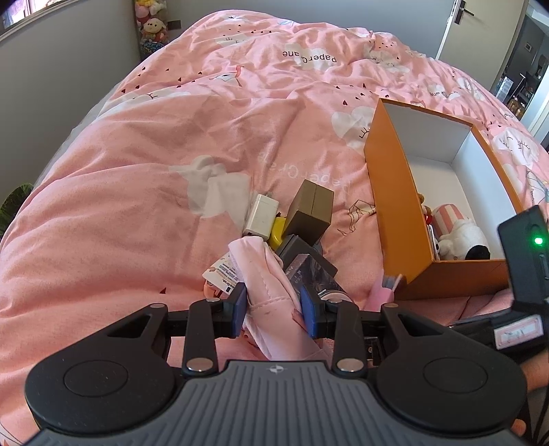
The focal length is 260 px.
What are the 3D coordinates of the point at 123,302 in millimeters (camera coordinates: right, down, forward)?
(-127, 60, 181)

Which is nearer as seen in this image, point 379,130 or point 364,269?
point 364,269

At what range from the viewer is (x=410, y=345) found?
0.063 meters

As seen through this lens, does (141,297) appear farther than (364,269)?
No

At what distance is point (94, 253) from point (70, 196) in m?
0.068

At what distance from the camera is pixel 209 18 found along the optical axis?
863 mm

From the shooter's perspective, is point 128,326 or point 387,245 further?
point 387,245

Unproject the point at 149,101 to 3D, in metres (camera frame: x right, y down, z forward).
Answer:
(-0.199, -0.202, 0.332)

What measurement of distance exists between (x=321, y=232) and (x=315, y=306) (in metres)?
0.203

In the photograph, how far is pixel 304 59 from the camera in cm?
63.0

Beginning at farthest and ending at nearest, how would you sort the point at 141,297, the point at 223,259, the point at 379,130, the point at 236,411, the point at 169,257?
the point at 379,130
the point at 223,259
the point at 169,257
the point at 141,297
the point at 236,411

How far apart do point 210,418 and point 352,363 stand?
1.53 inches

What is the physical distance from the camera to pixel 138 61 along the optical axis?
164.0cm

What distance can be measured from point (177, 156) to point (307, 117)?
0.860 ft

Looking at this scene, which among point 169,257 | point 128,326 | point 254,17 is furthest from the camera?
point 254,17

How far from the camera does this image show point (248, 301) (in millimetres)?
143

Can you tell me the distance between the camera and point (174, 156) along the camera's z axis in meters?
0.333

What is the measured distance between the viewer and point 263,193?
37.1 cm

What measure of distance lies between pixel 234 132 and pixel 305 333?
325mm

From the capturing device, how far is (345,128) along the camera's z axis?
1.501 ft

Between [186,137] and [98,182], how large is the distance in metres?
0.172

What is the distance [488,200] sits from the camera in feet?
1.099

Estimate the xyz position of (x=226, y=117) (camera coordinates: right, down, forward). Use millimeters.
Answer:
(-80, -187, 391)
